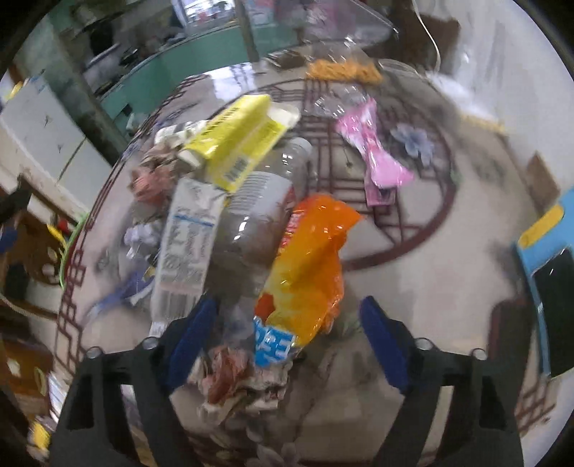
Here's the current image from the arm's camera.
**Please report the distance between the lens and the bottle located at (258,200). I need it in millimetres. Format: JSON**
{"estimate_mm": 183}

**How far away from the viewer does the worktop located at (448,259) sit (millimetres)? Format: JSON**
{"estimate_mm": 193}

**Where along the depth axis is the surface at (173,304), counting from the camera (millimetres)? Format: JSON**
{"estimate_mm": 149}

